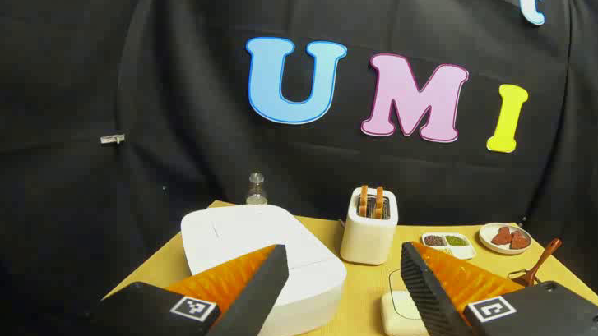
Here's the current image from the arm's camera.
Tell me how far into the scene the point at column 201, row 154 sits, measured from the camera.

That's 91.5 cm.

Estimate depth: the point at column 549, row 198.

I'd say 68.6 cm.

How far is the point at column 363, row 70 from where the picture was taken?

The point at column 363, row 70 sits about 77.2 cm away.

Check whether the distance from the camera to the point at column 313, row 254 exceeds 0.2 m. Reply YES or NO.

YES.

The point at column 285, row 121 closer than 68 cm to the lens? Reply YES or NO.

NO.

